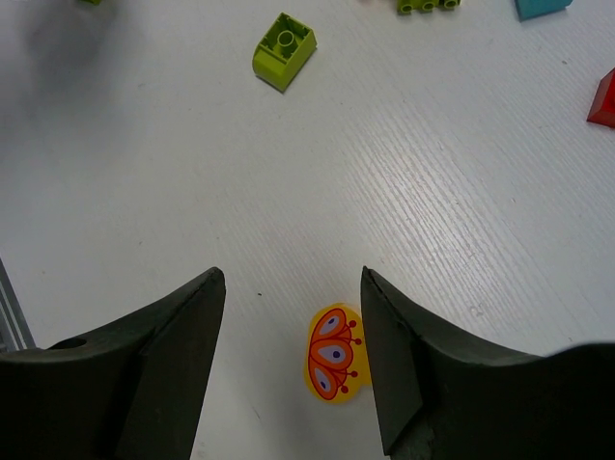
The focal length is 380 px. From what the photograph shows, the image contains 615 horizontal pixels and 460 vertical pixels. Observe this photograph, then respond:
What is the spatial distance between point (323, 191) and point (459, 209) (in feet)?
0.328

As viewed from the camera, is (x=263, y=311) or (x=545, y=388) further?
(x=263, y=311)

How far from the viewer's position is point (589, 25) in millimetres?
267

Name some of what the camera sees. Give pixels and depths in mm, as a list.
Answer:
- yellow butterfly-printed lego (335,353): 245 mm

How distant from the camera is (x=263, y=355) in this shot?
0.288m

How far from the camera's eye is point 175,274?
312 millimetres

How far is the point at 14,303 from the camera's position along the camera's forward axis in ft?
1.133

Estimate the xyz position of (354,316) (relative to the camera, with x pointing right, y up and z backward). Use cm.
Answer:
(3.1, -5.7, -24.7)

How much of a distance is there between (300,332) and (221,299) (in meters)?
0.149

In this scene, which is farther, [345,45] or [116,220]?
[116,220]

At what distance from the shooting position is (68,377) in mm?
52

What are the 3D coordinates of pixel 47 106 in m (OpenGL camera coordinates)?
(-0.252, 0.120, -0.365)

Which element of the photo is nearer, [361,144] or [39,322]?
[361,144]

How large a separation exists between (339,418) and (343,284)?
0.097m

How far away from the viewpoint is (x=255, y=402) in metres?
0.284

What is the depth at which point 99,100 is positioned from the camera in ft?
1.155

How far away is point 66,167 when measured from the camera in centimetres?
35.1

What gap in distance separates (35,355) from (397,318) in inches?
2.95
